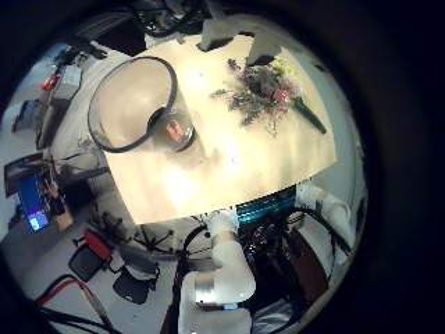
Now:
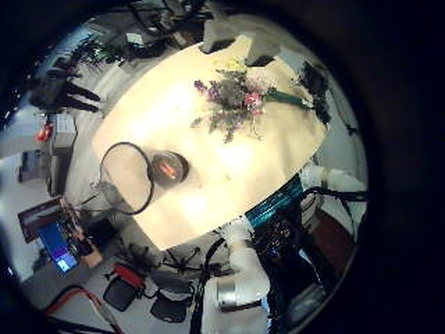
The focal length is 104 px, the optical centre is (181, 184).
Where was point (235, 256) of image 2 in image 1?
[220, 249]
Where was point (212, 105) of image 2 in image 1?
[240, 84]
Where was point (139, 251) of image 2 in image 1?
[112, 221]
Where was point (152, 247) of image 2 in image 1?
[126, 219]
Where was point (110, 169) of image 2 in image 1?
[109, 92]
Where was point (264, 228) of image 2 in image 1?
[251, 228]
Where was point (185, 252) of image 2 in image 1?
[158, 232]
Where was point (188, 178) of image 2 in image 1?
[190, 149]
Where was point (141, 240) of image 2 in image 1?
[116, 210]
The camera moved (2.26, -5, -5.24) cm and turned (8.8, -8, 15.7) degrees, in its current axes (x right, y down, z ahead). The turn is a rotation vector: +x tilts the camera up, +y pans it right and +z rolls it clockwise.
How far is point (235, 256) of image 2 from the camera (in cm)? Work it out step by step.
Same point in image 1: (220, 249)
Lens distortion: too large to triangulate
Depth by eye ≈ 25.3 cm
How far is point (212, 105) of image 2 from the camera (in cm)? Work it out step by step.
Same point in image 1: (240, 84)
Lens distortion: too large to triangulate
Depth by eye ≈ 30.7 cm
